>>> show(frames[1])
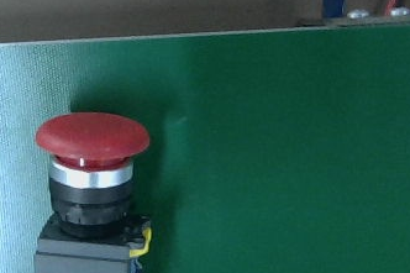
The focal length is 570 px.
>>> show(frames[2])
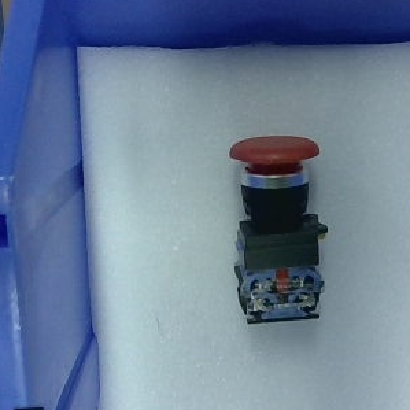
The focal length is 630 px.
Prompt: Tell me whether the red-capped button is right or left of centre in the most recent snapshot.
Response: right

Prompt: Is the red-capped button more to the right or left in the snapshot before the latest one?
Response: left

